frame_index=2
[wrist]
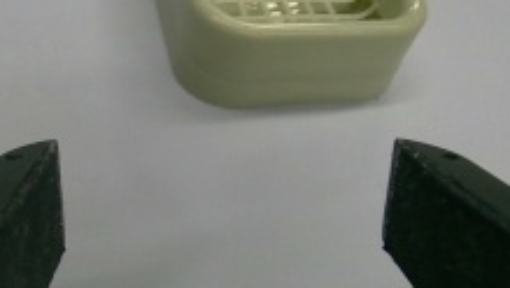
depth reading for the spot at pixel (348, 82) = 7.4in
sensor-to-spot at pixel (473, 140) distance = 7.9in
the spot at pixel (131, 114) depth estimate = 6.5in
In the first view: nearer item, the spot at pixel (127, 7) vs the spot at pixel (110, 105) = the spot at pixel (110, 105)
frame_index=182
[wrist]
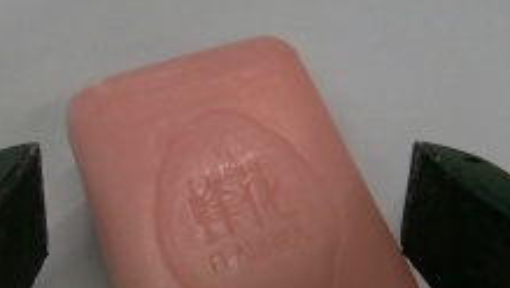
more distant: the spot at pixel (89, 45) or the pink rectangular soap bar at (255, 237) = the spot at pixel (89, 45)
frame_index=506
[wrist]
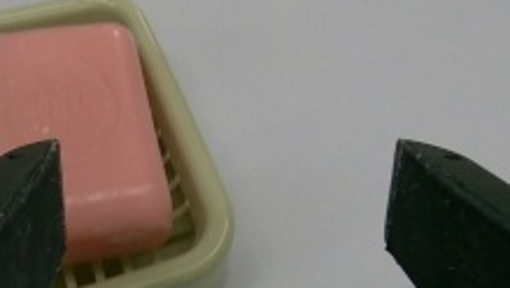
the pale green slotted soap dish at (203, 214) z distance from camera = 5.9in
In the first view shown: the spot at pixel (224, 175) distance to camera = 6.3in
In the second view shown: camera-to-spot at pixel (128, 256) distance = 3.5in
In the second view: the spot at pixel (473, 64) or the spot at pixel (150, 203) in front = the spot at pixel (150, 203)
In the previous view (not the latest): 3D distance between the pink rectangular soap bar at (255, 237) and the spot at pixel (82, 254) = 1.7in
